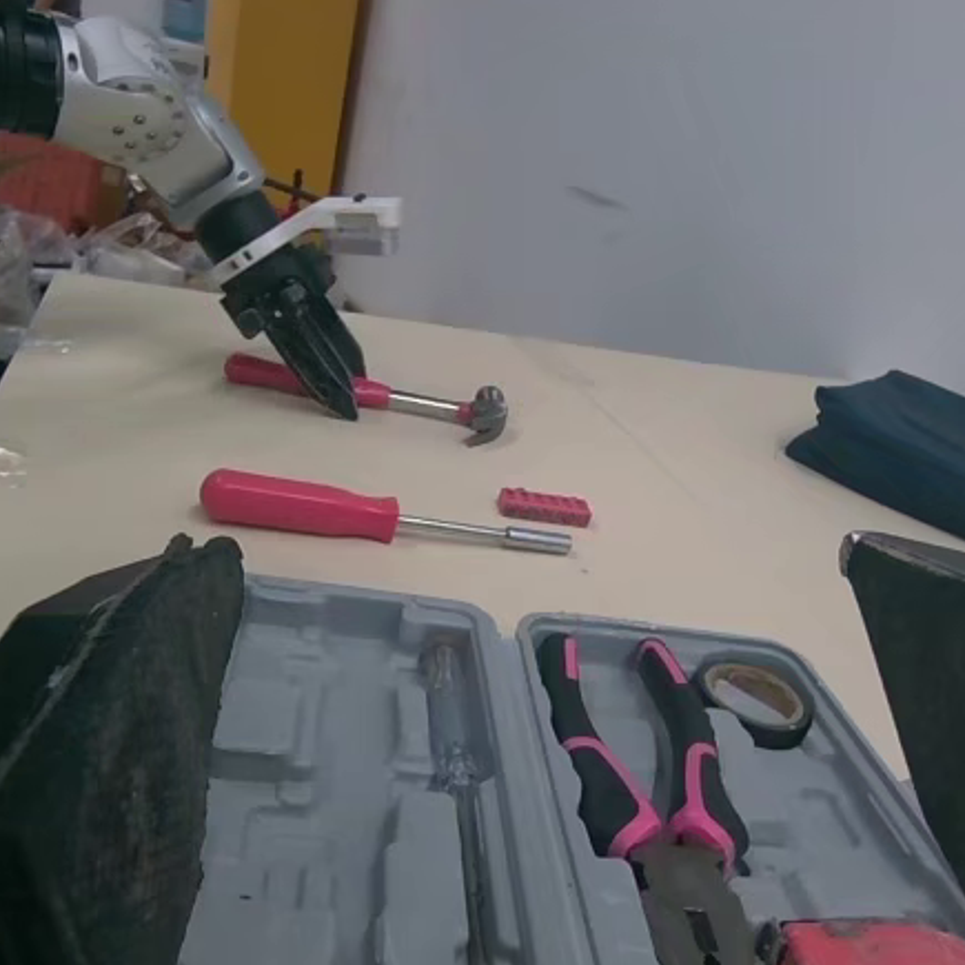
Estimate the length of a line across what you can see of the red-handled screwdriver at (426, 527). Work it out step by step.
Actual span ≈ 17.2 cm
Endpoints: (200, 491), (568, 551)
Span in pixels = √((568 - 200)² + (551 - 491)²) = 373 px
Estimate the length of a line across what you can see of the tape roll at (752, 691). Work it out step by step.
Actual span ≈ 4.3 cm
Endpoints: (718, 661), (802, 737)
Span in pixels = √((802 - 718)² + (737 - 661)²) = 113 px
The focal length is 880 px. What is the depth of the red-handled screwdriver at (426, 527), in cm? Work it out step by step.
Distance from the camera = focal length · actual span / span in pixels = 880 · 17.2 / 373 = 40.6 cm
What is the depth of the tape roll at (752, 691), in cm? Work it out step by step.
Distance from the camera = focal length · actual span / span in pixels = 880 · 4.3 / 113 = 33.5 cm
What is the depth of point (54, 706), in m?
0.06
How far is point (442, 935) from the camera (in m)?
0.20
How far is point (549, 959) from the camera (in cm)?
19.6
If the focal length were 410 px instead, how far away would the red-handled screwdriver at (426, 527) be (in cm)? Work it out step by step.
Distance from the camera = focal length · actual span / span in pixels = 410 · 17.2 / 373 = 18.9 cm
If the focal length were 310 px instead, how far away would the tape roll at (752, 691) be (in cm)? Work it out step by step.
Distance from the camera = focal length · actual span / span in pixels = 310 · 4.3 / 113 = 11.8 cm
